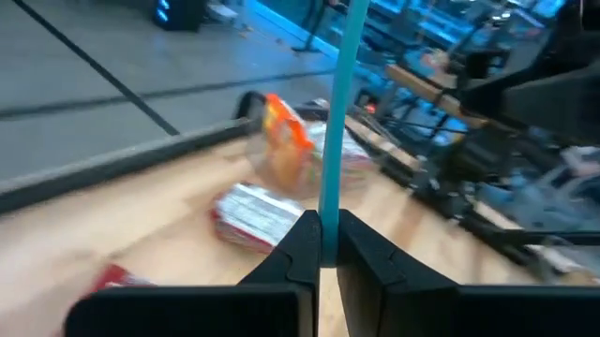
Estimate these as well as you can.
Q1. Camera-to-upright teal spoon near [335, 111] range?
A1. In camera coordinates, the upright teal spoon near [335, 111] has a depth of 3.9 inches.

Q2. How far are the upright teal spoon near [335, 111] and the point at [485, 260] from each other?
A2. Measured in 3D, the distance from the upright teal spoon near [335, 111] to the point at [485, 260] is 24.0 inches.

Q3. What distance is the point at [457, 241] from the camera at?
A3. The camera depth at the point at [457, 241] is 23.0 inches.

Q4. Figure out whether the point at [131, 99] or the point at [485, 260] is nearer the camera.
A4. Between the point at [131, 99] and the point at [485, 260], the nearer to the camera turns out to be the point at [485, 260].

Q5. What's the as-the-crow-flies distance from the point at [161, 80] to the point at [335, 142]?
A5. The actual distance between the point at [161, 80] and the point at [335, 142] is close to 103.5 inches.

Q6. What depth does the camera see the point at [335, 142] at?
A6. The point at [335, 142] sits 3.9 inches from the camera.

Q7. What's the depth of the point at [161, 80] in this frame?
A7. The point at [161, 80] has a depth from the camera of 93.3 inches.

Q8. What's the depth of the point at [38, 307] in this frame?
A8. In this image, the depth of the point at [38, 307] is roughly 9.9 inches.

